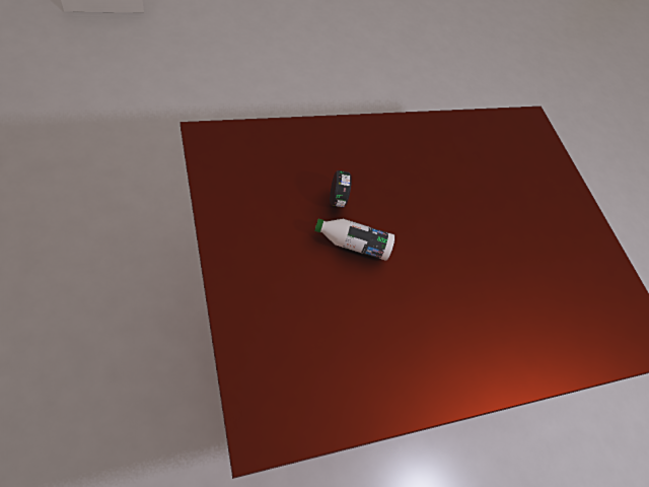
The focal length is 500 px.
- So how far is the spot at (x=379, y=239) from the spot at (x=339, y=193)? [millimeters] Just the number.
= 144
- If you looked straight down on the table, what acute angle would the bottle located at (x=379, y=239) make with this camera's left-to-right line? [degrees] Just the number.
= 13
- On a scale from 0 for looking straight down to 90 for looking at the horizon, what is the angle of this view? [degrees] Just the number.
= 32
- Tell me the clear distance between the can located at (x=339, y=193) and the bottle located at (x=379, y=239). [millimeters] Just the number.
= 40
